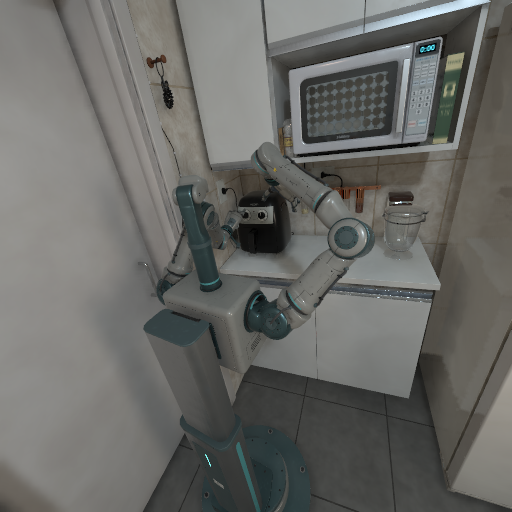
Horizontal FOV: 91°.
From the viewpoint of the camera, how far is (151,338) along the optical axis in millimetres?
647

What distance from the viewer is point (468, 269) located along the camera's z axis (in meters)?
1.07

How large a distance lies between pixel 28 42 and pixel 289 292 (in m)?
1.04

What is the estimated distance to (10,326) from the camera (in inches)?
28.56

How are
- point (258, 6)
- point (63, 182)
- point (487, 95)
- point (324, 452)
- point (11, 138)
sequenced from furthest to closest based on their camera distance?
point (324, 452) > point (487, 95) > point (258, 6) > point (63, 182) > point (11, 138)

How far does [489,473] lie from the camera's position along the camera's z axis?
1.01m

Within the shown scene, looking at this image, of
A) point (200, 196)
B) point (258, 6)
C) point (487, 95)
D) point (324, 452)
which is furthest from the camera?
point (324, 452)

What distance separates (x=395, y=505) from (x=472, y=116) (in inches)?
71.13

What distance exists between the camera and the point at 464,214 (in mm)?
1130

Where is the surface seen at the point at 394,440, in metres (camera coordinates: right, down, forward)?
(0.757, 1.009, 1.373)

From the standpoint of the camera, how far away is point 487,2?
0.73 m

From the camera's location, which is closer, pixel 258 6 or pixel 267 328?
pixel 267 328

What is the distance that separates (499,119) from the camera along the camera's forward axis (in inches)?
34.91

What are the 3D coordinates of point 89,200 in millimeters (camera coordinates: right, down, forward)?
(-614, -205, 925)

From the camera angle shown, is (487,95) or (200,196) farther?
(487,95)

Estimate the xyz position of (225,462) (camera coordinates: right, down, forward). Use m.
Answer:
(-0.097, 0.657, 0.799)

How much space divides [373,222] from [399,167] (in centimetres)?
32.5

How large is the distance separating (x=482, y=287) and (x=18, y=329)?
1573 mm

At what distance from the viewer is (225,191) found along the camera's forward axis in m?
1.41

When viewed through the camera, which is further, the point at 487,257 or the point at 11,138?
the point at 487,257

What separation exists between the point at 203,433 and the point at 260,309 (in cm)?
47.3

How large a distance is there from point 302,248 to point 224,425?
1019 millimetres

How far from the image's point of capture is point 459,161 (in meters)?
1.23
